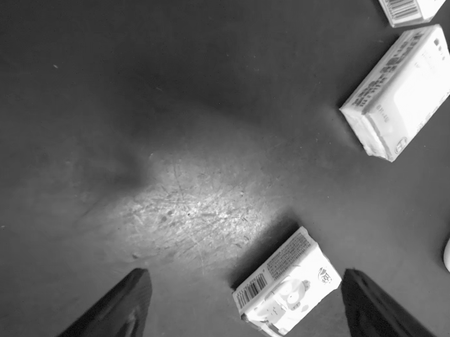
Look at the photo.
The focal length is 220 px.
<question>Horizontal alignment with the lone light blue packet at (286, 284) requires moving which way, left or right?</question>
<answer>Right.</answer>
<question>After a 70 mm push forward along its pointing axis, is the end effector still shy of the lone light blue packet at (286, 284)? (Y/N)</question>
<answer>N.</answer>
